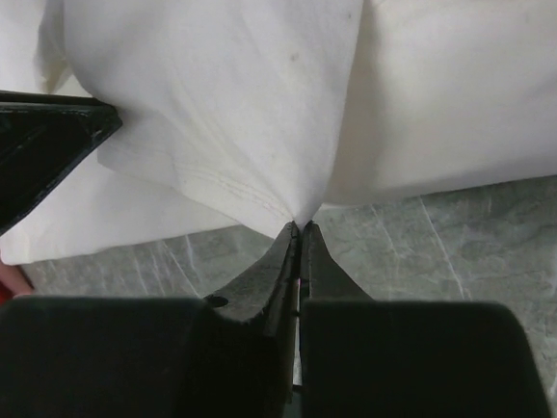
Is the white cloth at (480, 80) rightward of where the gripper currently is? Answer yes or no.
Yes

What is the forward (approach-axis) distance from the jaw tips to the white cloth? A rough figure will do.
~1 inch

